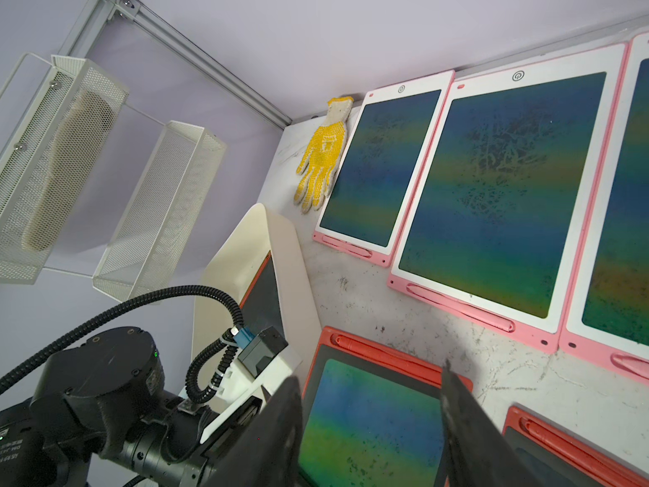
The distance from the fingertips to the tablet at <359, 225> is 34.7 centimetres.
